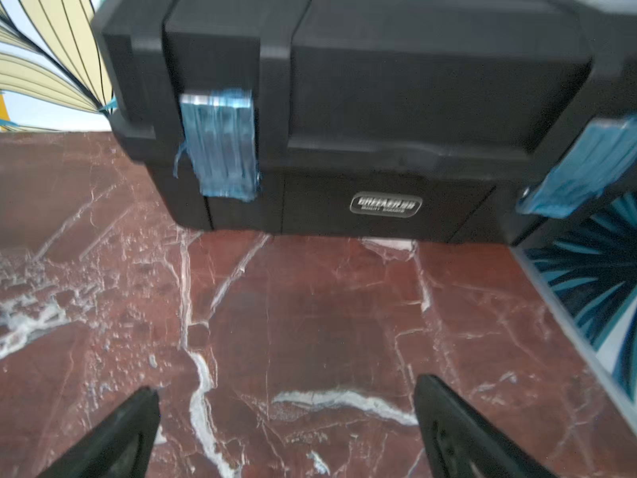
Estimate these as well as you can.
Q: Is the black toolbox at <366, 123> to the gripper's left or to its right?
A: right
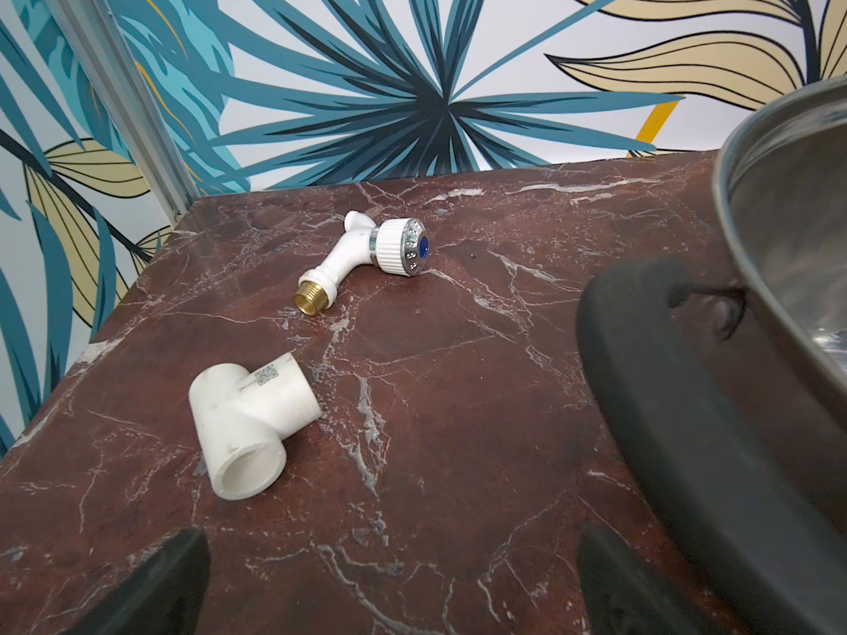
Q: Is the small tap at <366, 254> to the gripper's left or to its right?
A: left
